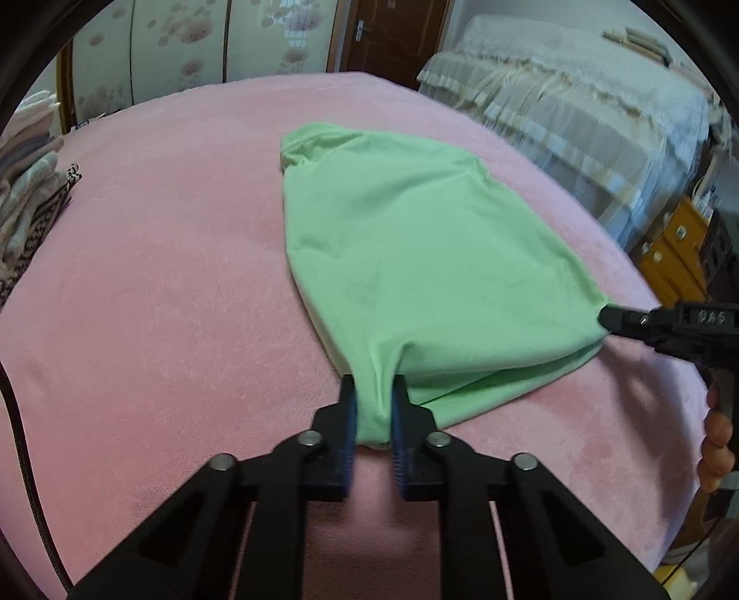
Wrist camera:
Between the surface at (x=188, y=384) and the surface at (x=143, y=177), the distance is 287 mm.
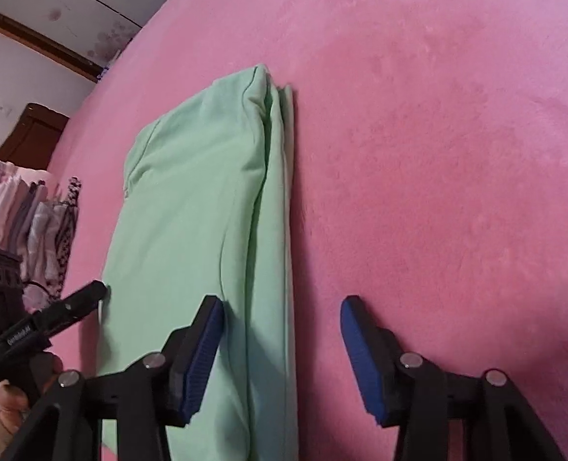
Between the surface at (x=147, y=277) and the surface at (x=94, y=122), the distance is 907 mm.
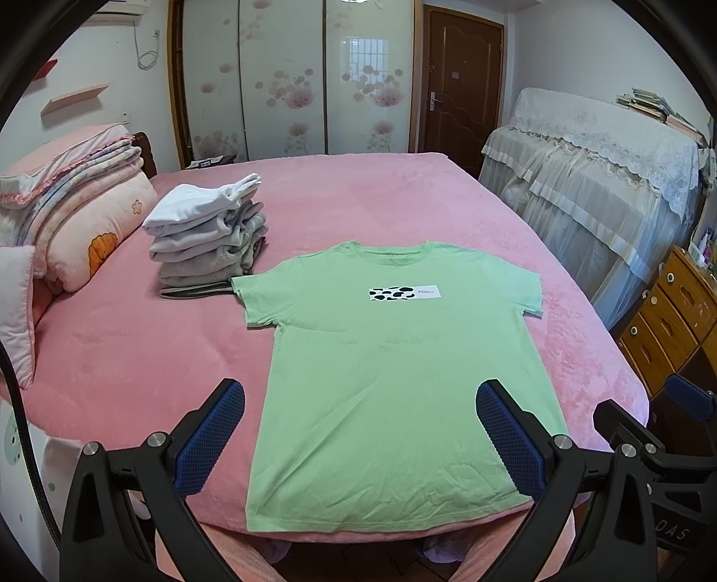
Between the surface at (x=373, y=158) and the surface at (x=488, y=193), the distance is 694 mm.
